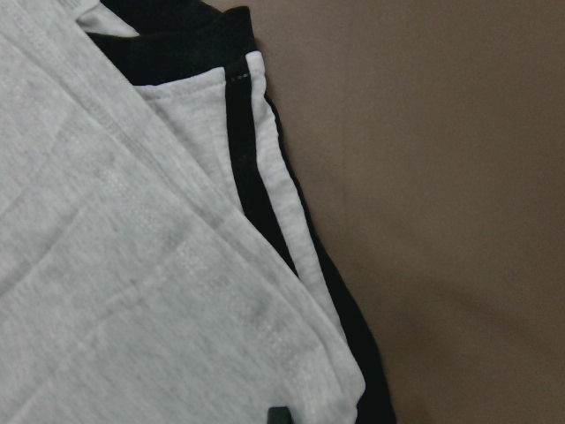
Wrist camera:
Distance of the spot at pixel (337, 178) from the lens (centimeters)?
The spot at pixel (337, 178) lies at roughly 16.2 centimeters from the camera.

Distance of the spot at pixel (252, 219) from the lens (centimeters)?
The spot at pixel (252, 219) lies at roughly 15.9 centimeters from the camera.

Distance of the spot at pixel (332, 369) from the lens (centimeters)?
The spot at pixel (332, 369) lies at roughly 14.6 centimeters from the camera.

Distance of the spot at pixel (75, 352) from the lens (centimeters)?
The spot at pixel (75, 352) lies at roughly 16.1 centimeters from the camera.

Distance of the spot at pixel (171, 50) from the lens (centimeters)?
The spot at pixel (171, 50) lies at roughly 17.3 centimeters from the camera.

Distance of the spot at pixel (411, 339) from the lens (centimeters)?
The spot at pixel (411, 339) lies at roughly 15.2 centimeters from the camera.

